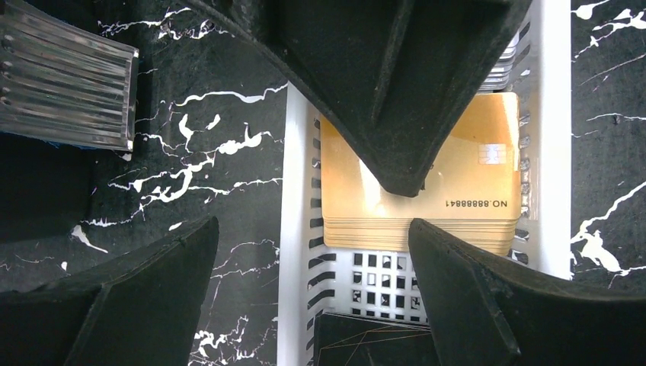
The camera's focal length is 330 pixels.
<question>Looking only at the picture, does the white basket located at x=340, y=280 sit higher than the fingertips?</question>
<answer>no</answer>
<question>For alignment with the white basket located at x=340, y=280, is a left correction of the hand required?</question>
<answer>no</answer>
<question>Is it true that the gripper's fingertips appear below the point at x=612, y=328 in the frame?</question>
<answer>no</answer>
